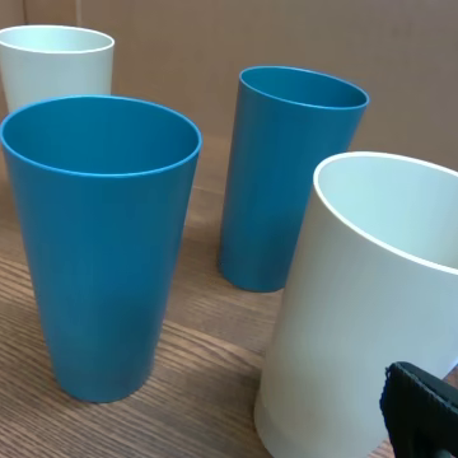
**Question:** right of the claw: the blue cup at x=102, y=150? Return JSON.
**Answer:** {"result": false}

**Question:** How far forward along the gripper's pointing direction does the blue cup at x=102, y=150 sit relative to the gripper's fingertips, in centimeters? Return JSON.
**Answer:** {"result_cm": 16}

